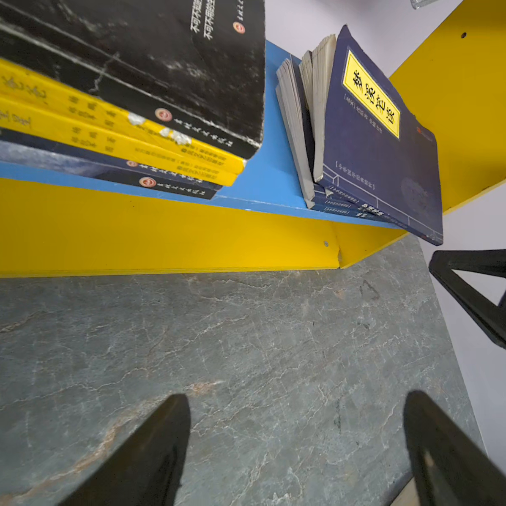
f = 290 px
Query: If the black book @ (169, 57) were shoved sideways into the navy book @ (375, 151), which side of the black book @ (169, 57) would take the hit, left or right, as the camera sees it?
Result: right
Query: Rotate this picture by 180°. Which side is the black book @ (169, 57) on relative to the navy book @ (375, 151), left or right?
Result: right
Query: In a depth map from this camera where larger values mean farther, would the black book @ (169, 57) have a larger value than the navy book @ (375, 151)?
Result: no
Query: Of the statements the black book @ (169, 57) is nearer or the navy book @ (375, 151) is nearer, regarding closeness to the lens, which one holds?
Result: the black book is nearer
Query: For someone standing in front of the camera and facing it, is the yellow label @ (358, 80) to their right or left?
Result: left
